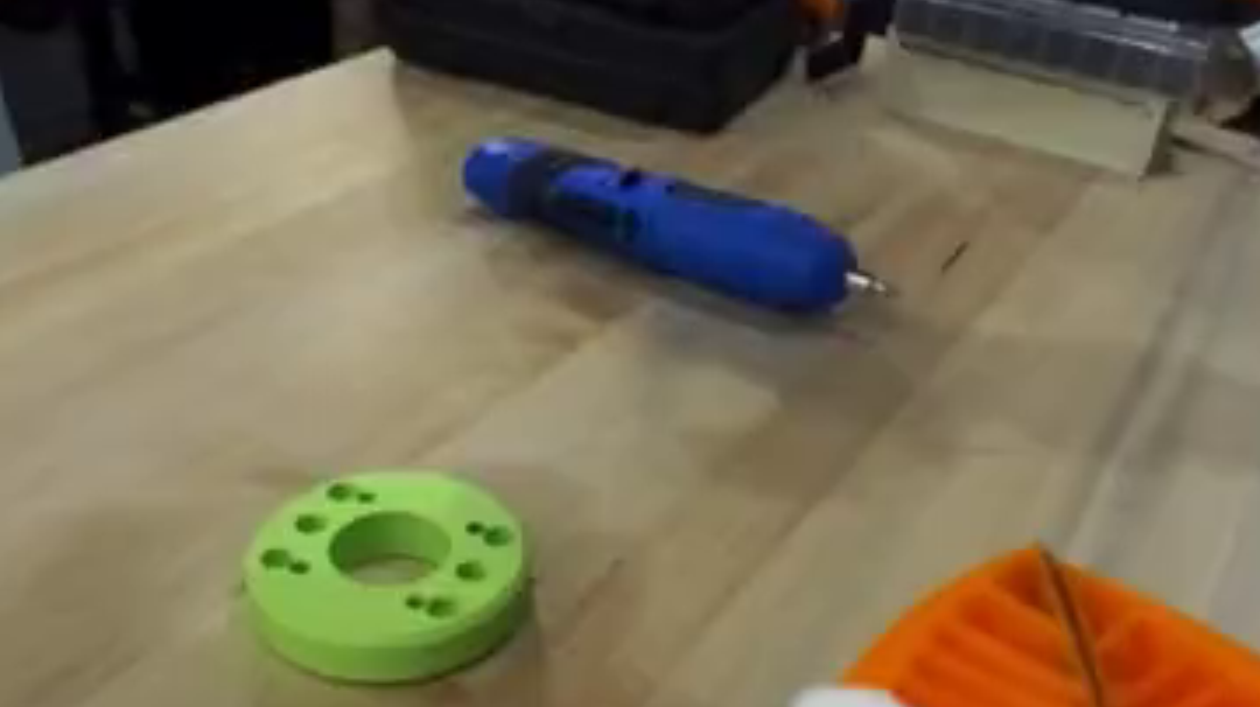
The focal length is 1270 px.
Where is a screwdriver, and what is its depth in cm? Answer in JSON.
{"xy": [652, 222], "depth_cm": 60.6}
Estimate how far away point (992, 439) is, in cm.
54.7
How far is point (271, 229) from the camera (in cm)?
62.6
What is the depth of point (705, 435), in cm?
52.2
